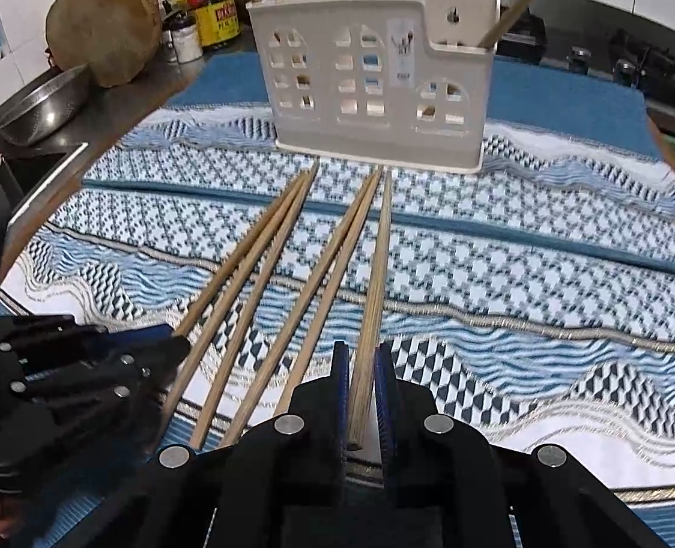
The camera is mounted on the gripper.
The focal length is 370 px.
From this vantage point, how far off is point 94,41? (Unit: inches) roughly 23.1 inches
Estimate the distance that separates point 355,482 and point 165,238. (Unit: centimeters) roughly 23.1 centimeters
